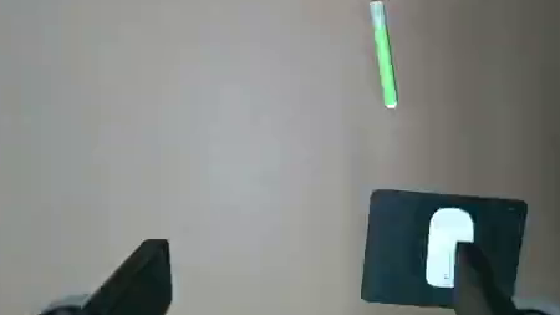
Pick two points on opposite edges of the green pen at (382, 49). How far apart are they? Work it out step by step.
Actual size ~ 13.4 cm
Opposite edges: (375, 1), (392, 108)
Size in pixels = sqrt((392 - 375)**2 + (108 - 1)**2) = 108 px
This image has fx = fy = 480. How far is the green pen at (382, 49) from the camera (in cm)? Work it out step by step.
Depth = focal length * actual size / size in pixels = 480 * 13.4 / 108 = 59.6 cm
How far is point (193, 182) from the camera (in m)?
0.632
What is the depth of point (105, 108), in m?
0.617
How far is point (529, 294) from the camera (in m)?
0.656
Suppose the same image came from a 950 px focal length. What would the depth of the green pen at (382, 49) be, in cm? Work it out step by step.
Depth = focal length * actual size / size in pixels = 950 * 13.4 / 108 = 117.9 cm
